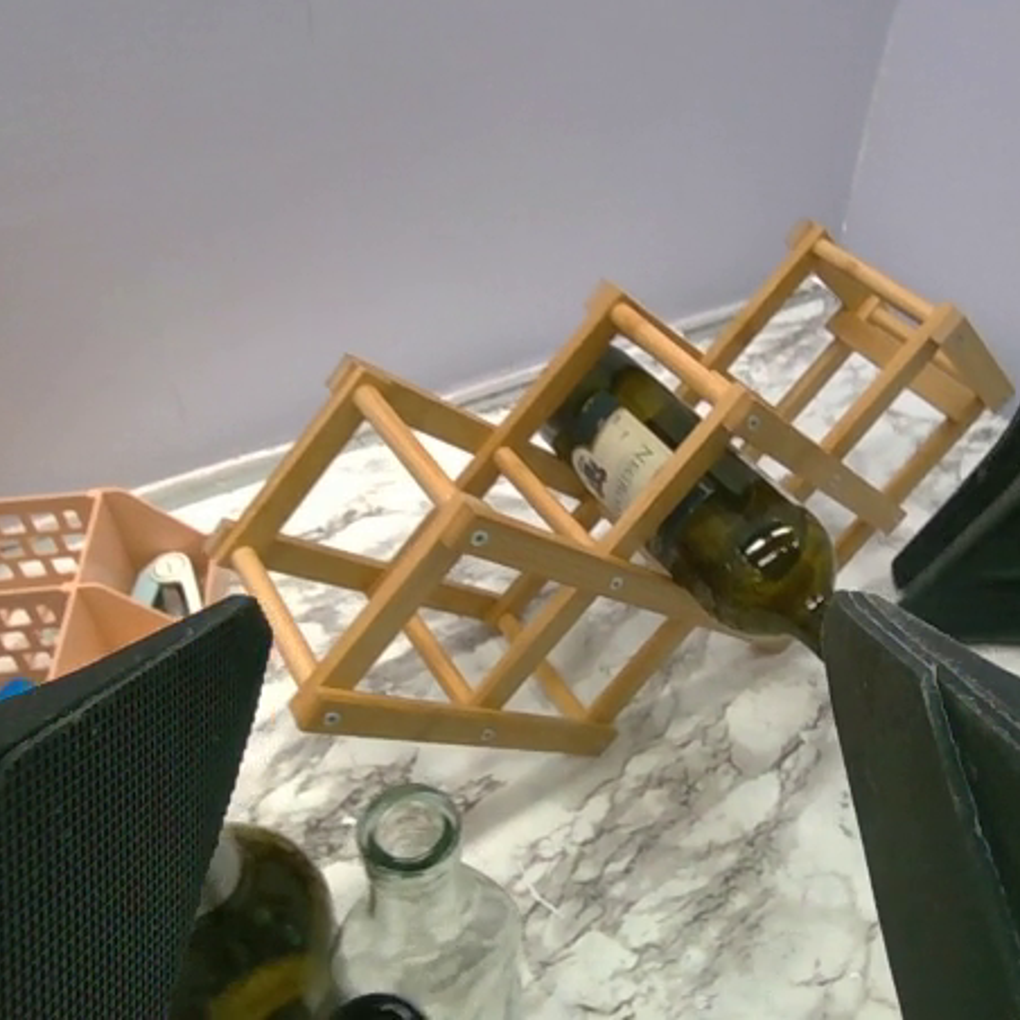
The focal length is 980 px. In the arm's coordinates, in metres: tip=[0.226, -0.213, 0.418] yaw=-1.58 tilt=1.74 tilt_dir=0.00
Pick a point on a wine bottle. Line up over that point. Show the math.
Wine bottle: pixel (253, 975)
Spot straight below the gripper: below the picture
Gap right in the picture ≈ -0.090 m
Gap up in the picture ≈ 0.035 m
Picture right, in the arm's axes = (cos(yaw), sin(yaw)) = (cos(-1.58), sin(-1.58)) = (-0.009, -1.000)
Picture up, in the arm's axes = (-sin(yaw), cos(yaw)) = (1.000, -0.009)
Move = gap right * picture right + gap up * picture up = -0.090 * (-0.009, -1.000) + 0.035 * (1.000, -0.009) = (0.036, 0.090) m
Target = tip + move = (0.226, -0.213) + (0.036, 0.090) = (0.262, -0.123) m
Length of the move = sqrt(0.036^2 + 0.090^2) = 0.097 m
Lined up before the move (within 0.02 m)? 0.097 >= 0.02, so no
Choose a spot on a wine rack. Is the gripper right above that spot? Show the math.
Wine rack: pixel (565, 556)
Spot straight below the gripper: below the picture
Gap right in the picture ≈ 0.007 m
Gap up in the picture ≈ 0.222 m
Picture right, in the arm's axes = (cos(yaw), sin(yaw)) = (cos(-1.58), sin(-1.58)) = (-0.009, -1.000)
Picture up, in the arm's axes = (-sin(yaw), cos(yaw)) = (1.000, -0.009)
Move = gap right * picture right + gap up * picture up = 0.007 * (-0.009, -1.000) + 0.222 * (1.000, -0.009) = (0.222, -0.009) m
Target = tip + move = (0.226, -0.213) + (0.222, -0.009) = (0.448, -0.222) m
Length of the move = sqrt(0.222^2 + (-0.009)^2) = 0.222 m
Lined up (within 0.02 m)? 0.222 >= 0.02, so no
